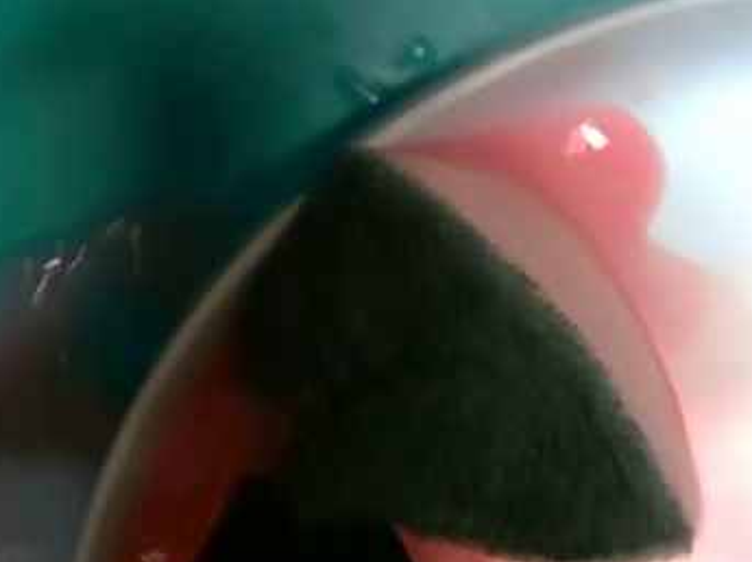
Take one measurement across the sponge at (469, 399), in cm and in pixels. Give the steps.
Physical size ≈ 4.5 cm
Edges: (445, 540), (508, 181)
Apparent size = sqrt((508 - 445)^2 + (540 - 181)^2) = 364 px
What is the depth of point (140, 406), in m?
0.101
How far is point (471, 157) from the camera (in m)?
0.094
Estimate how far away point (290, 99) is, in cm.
9.5
